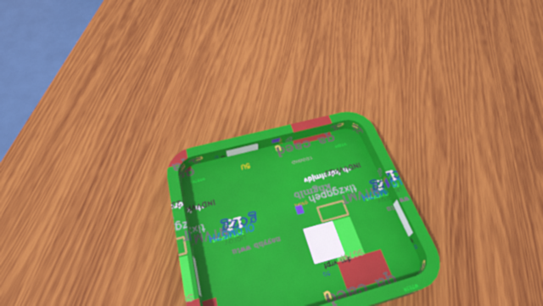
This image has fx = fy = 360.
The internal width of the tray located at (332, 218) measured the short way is 135 millimetres.
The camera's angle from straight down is 30 degrees.
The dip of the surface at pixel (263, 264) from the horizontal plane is 0 degrees.
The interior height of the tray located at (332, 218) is 14 millimetres.
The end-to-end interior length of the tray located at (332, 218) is 159 millimetres.
